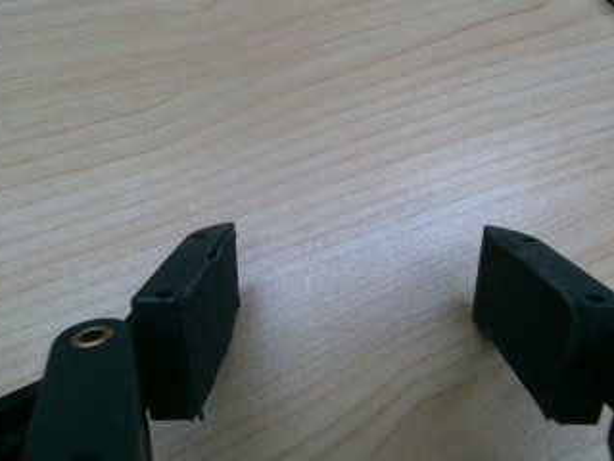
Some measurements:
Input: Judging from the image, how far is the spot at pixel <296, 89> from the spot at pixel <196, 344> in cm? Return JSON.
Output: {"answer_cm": 10.6}
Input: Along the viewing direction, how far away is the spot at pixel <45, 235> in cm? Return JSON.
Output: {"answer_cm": 12.0}
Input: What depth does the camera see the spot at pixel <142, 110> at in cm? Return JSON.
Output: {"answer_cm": 14.4}
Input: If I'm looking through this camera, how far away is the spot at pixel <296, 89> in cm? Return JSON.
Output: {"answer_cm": 14.8}
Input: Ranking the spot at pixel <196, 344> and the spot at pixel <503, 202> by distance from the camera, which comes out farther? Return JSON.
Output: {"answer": "spot at pixel <503, 202>"}
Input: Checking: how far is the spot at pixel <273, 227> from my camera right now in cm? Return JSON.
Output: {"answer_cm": 11.9}
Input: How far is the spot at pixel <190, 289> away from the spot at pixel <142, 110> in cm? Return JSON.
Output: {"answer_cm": 9.9}
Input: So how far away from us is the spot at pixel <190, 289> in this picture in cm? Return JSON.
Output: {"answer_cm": 6.7}
